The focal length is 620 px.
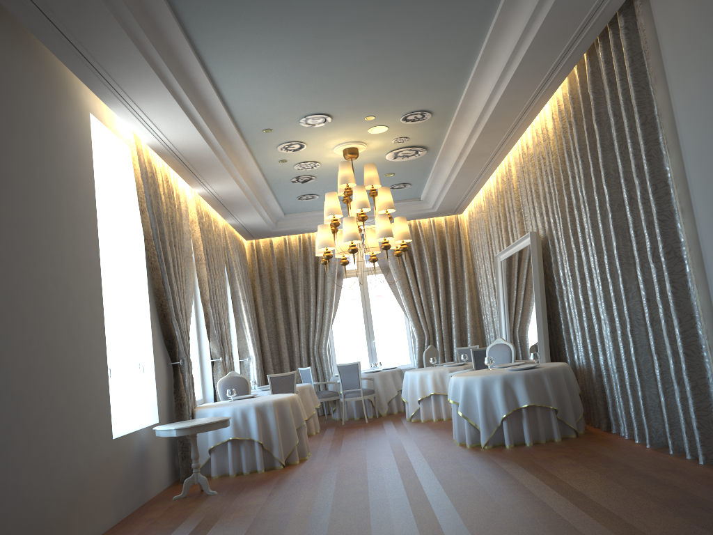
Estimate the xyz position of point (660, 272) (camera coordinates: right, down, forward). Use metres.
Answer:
(2.79, 0.05, 5.67)

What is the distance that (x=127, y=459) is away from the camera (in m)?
6.19

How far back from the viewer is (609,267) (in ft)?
21.8

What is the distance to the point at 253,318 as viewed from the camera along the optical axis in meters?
13.3

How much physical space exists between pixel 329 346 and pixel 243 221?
3653 mm

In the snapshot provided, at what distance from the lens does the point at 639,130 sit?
5636mm

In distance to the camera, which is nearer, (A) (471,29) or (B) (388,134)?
(A) (471,29)

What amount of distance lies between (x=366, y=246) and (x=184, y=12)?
497 cm

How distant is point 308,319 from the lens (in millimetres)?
13879

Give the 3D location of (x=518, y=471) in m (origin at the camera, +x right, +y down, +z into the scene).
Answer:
(1.52, 1.92, 5.80)

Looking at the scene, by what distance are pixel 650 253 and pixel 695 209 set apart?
683 millimetres

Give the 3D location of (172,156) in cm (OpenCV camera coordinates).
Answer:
(-236, -143, 792)

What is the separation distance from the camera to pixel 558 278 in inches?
334

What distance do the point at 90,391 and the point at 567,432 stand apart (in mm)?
5208

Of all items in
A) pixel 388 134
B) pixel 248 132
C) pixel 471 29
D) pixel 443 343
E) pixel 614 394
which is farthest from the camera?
pixel 443 343

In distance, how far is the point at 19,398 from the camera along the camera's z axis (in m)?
4.40

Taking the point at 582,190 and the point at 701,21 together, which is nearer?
the point at 701,21

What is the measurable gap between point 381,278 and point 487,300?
819cm

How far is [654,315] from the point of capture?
5868mm

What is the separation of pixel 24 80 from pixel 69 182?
97 centimetres

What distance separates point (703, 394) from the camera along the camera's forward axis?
207 inches

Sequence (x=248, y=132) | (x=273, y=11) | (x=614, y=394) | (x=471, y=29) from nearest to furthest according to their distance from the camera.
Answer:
(x=273, y=11) → (x=471, y=29) → (x=614, y=394) → (x=248, y=132)

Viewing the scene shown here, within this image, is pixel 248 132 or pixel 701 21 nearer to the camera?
pixel 701 21
